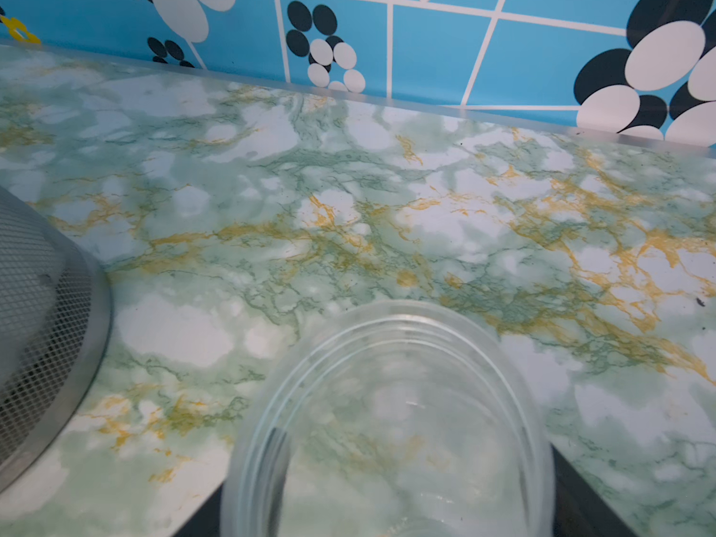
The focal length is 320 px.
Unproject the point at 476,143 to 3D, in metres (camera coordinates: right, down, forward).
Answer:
(0.116, -0.114, 0.298)

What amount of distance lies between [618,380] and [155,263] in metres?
0.335

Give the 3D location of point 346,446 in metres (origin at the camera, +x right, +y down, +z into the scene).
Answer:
(-0.005, 0.098, 0.190)

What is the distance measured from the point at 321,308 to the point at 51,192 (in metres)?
0.249

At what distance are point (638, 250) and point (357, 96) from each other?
0.983 ft

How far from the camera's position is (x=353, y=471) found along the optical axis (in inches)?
7.26

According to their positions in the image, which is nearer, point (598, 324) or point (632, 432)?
point (632, 432)

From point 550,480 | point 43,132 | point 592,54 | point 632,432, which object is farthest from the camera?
point 43,132

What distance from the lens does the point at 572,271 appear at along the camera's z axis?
231 mm

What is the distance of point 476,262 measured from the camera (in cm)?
24.0

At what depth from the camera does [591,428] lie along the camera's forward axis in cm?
18.4

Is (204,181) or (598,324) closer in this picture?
(598,324)

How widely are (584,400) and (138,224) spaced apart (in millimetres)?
347

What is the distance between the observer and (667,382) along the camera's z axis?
7.53 inches

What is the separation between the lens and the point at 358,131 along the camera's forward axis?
31.3 cm

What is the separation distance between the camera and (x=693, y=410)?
18.3 cm

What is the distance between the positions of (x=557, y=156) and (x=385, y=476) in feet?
0.961

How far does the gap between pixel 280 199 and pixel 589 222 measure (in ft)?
0.859

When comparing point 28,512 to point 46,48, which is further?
point 46,48

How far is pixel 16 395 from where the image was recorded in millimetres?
180

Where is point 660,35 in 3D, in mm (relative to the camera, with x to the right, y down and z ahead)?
(263, -190, 247)

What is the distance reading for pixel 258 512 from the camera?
0.084 metres

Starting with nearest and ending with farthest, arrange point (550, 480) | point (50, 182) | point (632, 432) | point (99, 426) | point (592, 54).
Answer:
1. point (550, 480)
2. point (632, 432)
3. point (99, 426)
4. point (592, 54)
5. point (50, 182)
